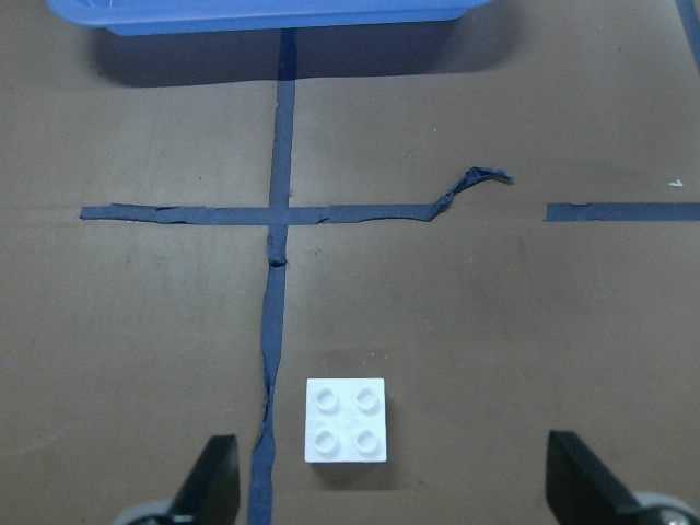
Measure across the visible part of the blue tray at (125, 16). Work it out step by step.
Real span ≈ 21.2 cm
Edge pixels: (62, 17), (455, 17)
Span in pixels = 455 − 62 = 393 px
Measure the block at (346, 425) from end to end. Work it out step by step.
Real span ≈ 3.2 cm
Edge pixels: (346, 378), (346, 462)
Span in pixels = 462 − 378 = 84 px
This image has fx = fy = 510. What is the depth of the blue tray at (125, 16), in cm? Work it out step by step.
Distance = focal length × real span / span in pixels = 510 × 21.2 / 393 = 27.5 cm
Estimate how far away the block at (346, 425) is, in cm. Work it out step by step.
Distance = focal length × real span / span in pixels = 510 × 3.2 / 84 = 19.4 cm
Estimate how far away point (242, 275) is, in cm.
24.7
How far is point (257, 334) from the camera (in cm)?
23.5
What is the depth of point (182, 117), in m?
0.282
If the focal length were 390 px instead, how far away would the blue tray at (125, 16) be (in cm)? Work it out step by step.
Distance = focal length × real span / span in pixels = 390 × 21.2 / 393 = 21.0 cm
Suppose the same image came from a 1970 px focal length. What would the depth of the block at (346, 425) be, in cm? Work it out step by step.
Distance = focal length × real span / span in pixels = 1970 × 3.2 / 84 = 75.0 cm
